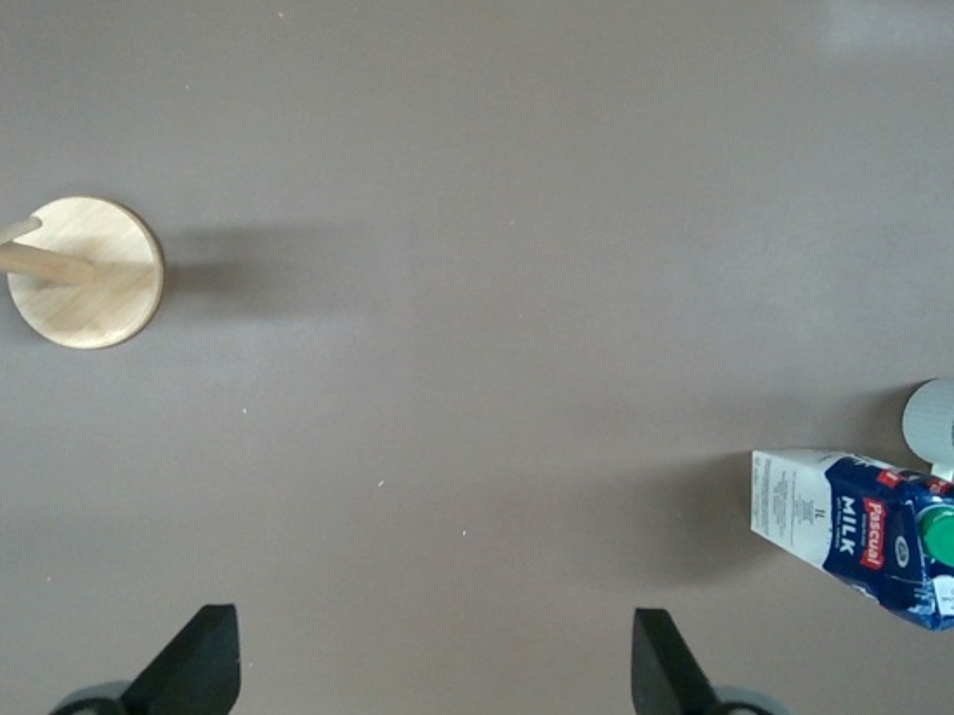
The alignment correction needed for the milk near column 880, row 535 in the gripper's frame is 0.262 m to the right and 0.048 m down.
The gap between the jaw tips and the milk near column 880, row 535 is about 0.366 m.
